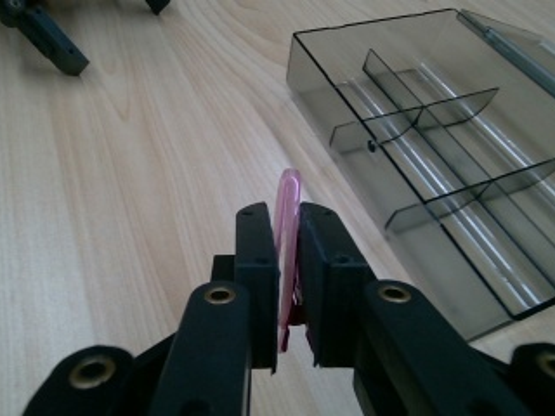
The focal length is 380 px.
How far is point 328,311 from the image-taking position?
0.076m

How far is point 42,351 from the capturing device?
0.152 meters

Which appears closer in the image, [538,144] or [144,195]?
[144,195]

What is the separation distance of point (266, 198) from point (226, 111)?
0.240ft

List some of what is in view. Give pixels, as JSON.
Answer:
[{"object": "clear divided box", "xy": [446, 146]}]

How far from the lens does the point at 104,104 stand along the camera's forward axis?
0.777ft

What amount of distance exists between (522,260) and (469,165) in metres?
0.065

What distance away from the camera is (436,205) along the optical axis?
0.204m

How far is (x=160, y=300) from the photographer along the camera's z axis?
170mm

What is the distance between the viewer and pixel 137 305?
0.168 metres

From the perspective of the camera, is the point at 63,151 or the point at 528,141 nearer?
the point at 63,151

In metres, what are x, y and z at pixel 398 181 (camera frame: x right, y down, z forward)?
(0.064, -0.014, 0.206)

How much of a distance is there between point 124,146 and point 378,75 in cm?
18.4

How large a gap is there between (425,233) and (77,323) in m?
0.179

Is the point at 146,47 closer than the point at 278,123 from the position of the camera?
No

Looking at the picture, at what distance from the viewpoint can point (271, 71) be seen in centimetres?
27.6

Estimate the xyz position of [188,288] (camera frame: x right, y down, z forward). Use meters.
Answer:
(-0.042, 0.038, 0.175)

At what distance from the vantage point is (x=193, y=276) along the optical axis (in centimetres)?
17.9
